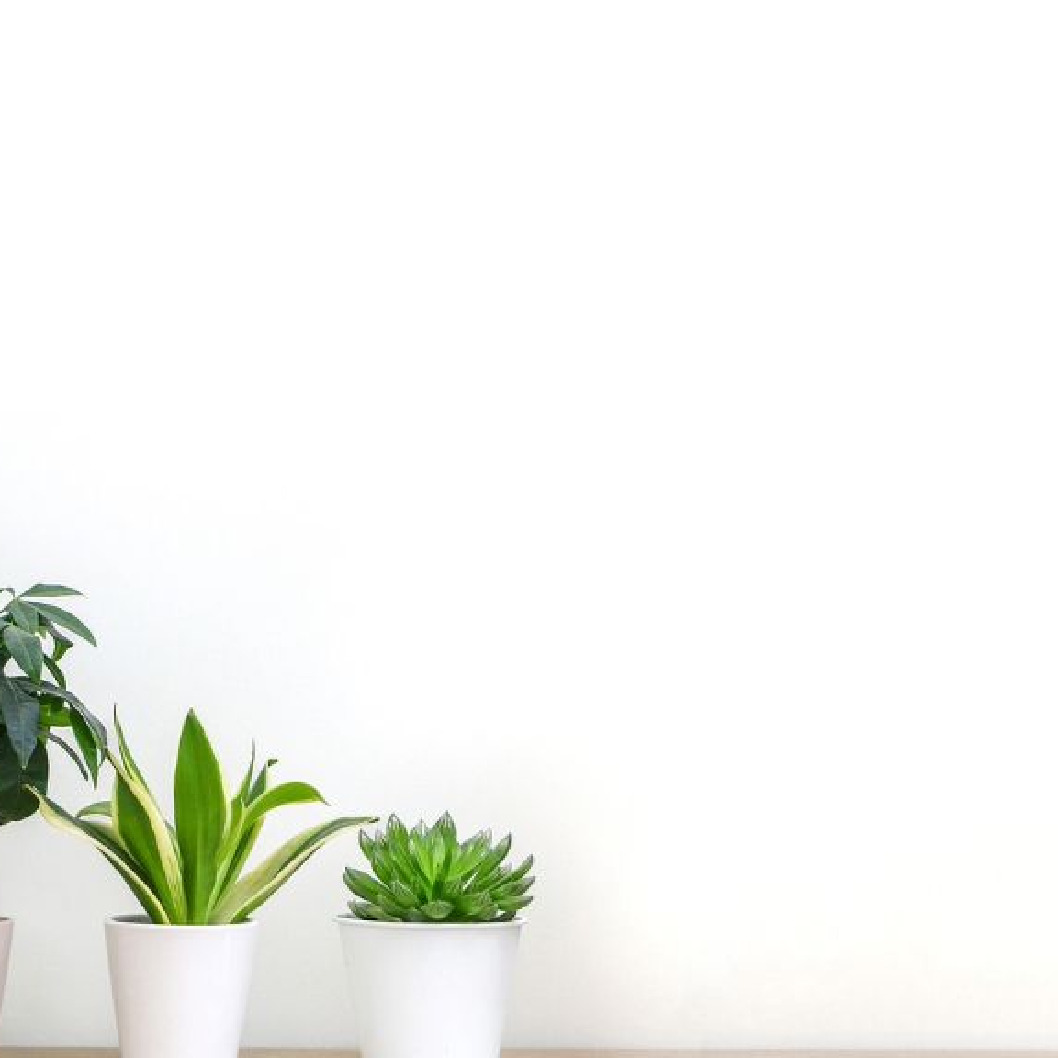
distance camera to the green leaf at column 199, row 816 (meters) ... 1.6
